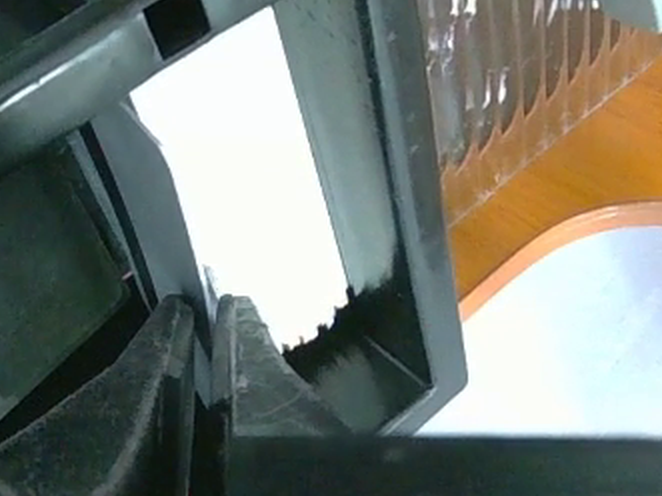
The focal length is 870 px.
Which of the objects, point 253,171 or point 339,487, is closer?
point 339,487

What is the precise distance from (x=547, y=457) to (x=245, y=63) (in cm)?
10.3

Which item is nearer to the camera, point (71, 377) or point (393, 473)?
point (393, 473)

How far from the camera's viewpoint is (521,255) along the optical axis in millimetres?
262

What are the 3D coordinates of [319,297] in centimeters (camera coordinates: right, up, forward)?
(-0.3, -1.0, 17.7)

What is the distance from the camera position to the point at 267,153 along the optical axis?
144 mm

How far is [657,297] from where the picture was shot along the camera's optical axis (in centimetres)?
35.5

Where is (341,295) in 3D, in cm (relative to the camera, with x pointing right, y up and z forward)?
(0.2, -1.0, 18.2)

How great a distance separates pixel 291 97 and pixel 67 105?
0.055 meters

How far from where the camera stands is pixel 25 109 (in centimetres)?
8.7

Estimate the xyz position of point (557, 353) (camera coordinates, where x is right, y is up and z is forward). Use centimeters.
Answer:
(9.0, -4.2, 36.4)

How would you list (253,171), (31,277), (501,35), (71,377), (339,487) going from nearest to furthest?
(339,487) → (253,171) → (31,277) → (71,377) → (501,35)

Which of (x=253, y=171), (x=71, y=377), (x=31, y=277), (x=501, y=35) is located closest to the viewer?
(x=253, y=171)

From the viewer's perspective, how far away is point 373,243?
6.45 inches

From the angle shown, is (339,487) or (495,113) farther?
(495,113)

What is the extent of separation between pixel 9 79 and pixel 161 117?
0.040 m

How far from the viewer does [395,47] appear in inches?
4.87

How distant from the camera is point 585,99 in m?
0.298

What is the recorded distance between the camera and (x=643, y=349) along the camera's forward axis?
13.78 inches

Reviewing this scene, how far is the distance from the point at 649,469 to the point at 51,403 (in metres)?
0.177

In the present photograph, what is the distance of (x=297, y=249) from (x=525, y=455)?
130mm

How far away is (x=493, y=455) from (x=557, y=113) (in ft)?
0.897

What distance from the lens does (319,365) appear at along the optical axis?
0.188m
